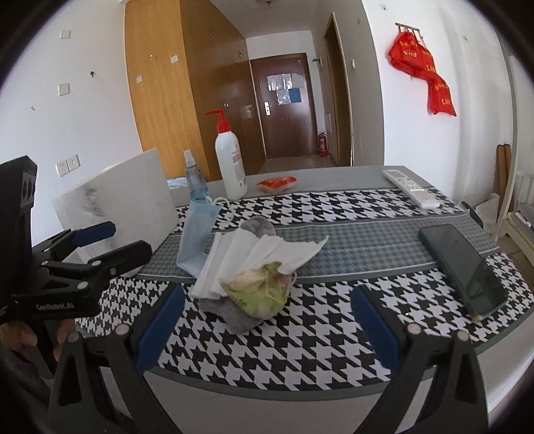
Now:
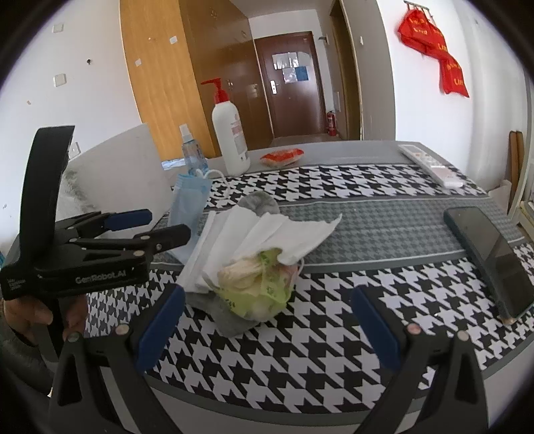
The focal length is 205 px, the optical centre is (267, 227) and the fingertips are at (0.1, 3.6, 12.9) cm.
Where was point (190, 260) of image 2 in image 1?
[202, 273]
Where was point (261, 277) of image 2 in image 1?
[264, 284]
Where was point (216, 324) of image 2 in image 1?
[227, 324]
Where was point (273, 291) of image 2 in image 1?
[274, 295]
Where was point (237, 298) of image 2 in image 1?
[248, 299]
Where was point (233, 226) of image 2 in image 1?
[237, 245]
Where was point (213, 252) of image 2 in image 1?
[222, 266]
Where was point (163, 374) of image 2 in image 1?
[180, 368]
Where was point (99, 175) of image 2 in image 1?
[115, 194]
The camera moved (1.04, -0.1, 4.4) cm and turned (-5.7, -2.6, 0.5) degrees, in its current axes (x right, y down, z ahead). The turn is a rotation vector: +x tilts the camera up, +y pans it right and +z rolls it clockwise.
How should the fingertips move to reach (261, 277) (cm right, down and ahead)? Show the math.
Same point in image 1: (264, 284)
Lens distortion: too large to triangulate
Estimated depth ≈ 12.7 cm
Right of the camera = (x - centre x) * depth / focal length = (261 - 267) * 12.7 / 205 = -0.4 cm
Down from the camera = (y - centre y) * depth / focal length = (277 - 227) * 12.7 / 205 = 3.1 cm
Offset = (right, down, depth) - fingertips = (-0.4, 3.1, 12.7) - (0.1, 3.6, 12.9) = (-0.5, -0.5, -0.2) cm
If I closed now, would that point be between the fingertips? yes
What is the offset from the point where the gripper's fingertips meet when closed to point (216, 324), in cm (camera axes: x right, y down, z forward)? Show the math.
Same point in image 1: (227, 324)
Lens distortion: significant, but it mostly cancels in the depth
Corrected for the turn = (227, 324) rotated by (5.7, 2.6, -0.5) degrees = (239, 300)
Disparity in y = 300 - 324 = -24 px
Pixels from centre = 300 - 227 = 73 px
Depth = (focal length * move down - pixels from centre * move ahead) / disparity = (205 * (-0.1) - 73 * 4.4) / (-24) = (-20.5 - 321.2) / (-24) = -341.7 / (-24) = 14.2 cm
Right of the camera ≈ -3.9 cm
Down from the camera ≈ 7.5 cm
Offset = (right, down, depth) - fingertips = (-3.9, 7.5, 14.2) - (0.1, 3.6, 12.9) = (-4.0, 3.9, 1.3) cm
If I closed now, would that point be between the fingertips? no
